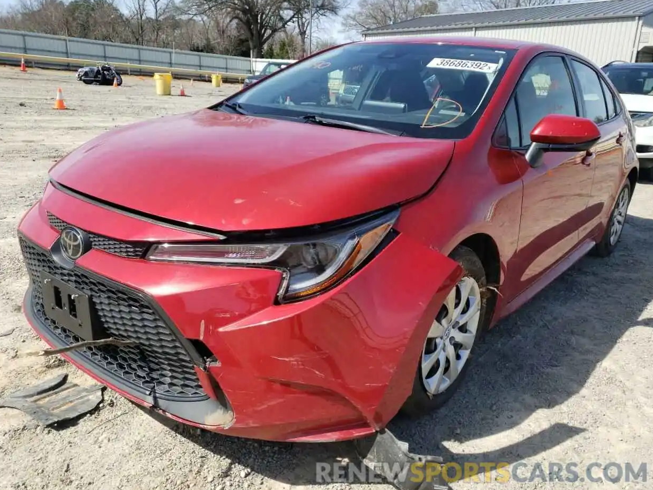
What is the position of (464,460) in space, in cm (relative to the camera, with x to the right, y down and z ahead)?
(55, 86, 218)

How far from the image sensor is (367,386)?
178 centimetres

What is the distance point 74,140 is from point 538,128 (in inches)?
337

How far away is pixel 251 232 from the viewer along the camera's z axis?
66.7 inches

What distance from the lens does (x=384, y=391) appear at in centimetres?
182

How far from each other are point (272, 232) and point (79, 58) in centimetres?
3910

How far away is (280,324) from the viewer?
1.63m

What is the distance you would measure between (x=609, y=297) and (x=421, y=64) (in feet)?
7.35

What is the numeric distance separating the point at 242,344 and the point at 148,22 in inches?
2457

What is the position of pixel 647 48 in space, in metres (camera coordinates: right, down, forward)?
(14.48, -8.86, 24.81)

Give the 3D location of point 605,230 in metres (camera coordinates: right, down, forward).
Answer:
(2.24, -0.11, 4.40)

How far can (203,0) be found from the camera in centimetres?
4731

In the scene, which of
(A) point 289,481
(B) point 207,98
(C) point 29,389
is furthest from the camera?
(B) point 207,98

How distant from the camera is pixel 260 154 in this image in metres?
2.08

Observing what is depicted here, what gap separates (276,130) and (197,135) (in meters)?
0.34

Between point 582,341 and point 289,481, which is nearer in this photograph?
point 289,481

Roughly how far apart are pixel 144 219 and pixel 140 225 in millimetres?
29

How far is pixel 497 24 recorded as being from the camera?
2914 centimetres

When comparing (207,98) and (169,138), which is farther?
(207,98)

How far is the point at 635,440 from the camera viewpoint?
93.4 inches

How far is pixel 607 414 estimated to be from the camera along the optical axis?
2.54 m

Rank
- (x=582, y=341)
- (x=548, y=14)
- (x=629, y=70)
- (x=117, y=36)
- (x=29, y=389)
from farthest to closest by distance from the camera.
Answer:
(x=117, y=36)
(x=548, y=14)
(x=629, y=70)
(x=582, y=341)
(x=29, y=389)

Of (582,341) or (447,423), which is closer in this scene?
(447,423)
